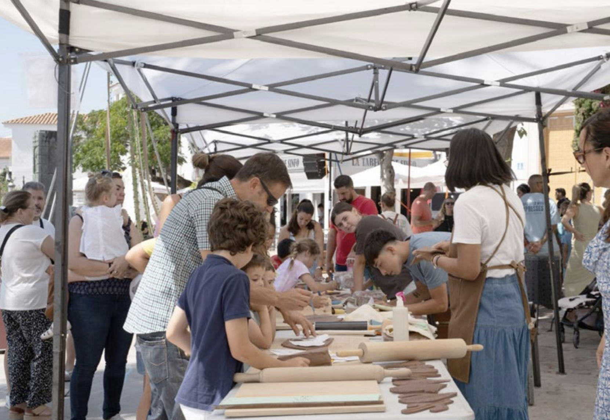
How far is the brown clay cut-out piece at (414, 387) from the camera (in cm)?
254.5
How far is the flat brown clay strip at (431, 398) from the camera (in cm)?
242.8
